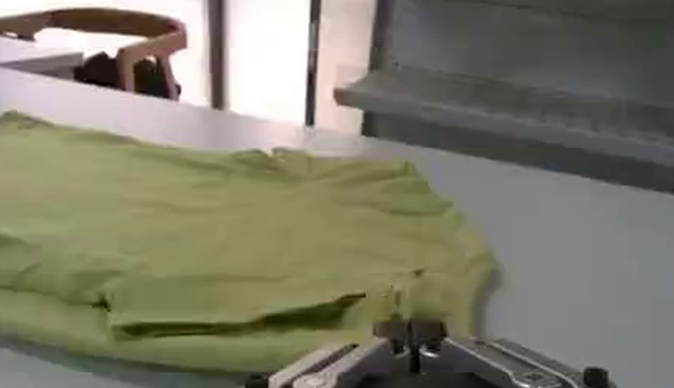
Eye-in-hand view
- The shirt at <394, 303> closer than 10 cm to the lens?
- No
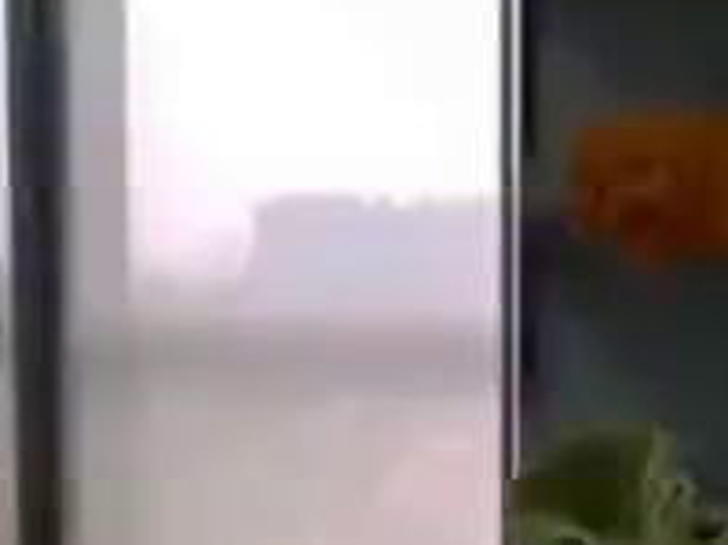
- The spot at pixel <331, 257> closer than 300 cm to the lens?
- Yes
